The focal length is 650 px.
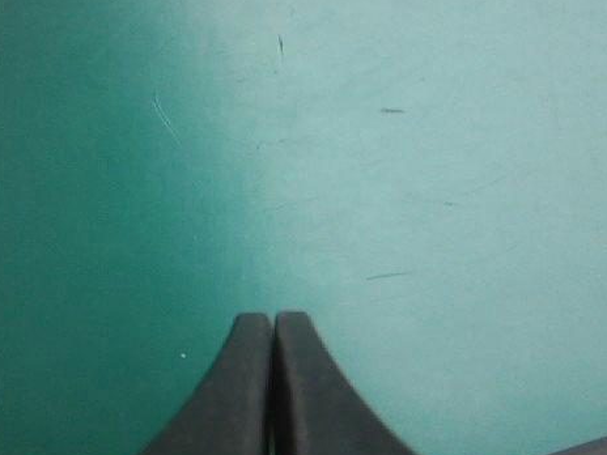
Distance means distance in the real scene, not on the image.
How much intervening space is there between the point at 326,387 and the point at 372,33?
0.188 metres

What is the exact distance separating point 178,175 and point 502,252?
118 mm

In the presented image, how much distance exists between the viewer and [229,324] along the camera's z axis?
223 millimetres

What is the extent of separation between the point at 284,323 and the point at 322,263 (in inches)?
4.62

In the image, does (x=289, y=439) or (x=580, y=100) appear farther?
(x=580, y=100)

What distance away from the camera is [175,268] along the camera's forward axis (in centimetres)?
22.8

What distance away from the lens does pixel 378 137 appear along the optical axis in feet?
0.783

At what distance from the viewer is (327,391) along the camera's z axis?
8.9cm

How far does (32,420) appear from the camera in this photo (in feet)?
0.709

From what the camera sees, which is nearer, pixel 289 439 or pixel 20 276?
pixel 289 439

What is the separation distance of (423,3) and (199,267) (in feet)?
0.440

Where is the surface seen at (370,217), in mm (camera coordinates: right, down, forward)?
(24, -4, 231)

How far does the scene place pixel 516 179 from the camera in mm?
234

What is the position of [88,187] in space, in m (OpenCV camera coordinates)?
(-0.079, -0.015, 0.235)

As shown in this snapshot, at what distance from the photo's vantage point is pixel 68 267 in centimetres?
22.8

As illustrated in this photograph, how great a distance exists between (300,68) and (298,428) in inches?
7.30

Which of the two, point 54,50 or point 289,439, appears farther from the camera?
point 54,50

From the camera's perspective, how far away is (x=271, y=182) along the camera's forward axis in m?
0.235

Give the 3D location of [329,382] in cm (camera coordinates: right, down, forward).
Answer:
(0.3, 2.2, 9.2)

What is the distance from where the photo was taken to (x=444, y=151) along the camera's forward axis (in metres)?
0.237
